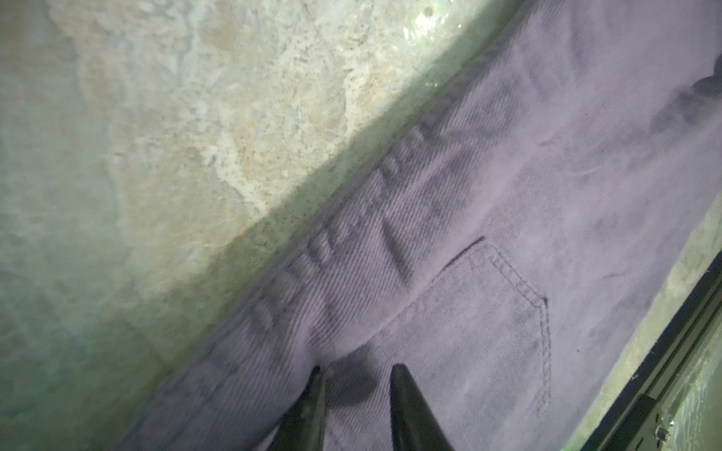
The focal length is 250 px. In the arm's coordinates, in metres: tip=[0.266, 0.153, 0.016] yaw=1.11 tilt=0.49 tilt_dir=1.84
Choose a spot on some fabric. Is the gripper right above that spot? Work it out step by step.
Fabric: pixel (482, 267)
Spot straight below the gripper: (354, 365)
Error right in the image ≈ 0.060 m
Error up in the image ≈ 0.031 m
Image right, in the arm's axes = (cos(yaw), sin(yaw)) = (cos(1.11), sin(1.11)) = (0.445, 0.896)
Image up, in the arm's axes = (-sin(yaw), cos(yaw)) = (-0.896, 0.445)
Move = error right × image right + error up × image up = 0.060 × (0.445, 0.896) + 0.031 × (-0.896, 0.445) = (-0.001, 0.068) m
New position = tip + move = (0.266, 0.153) + (-0.001, 0.068) = (0.265, 0.221) m
Distance to move = √((-0.001)² + 0.068²) = 0.068 m
Lined up (within 0.02 m)? 0.068 ≥ 0.02, so no
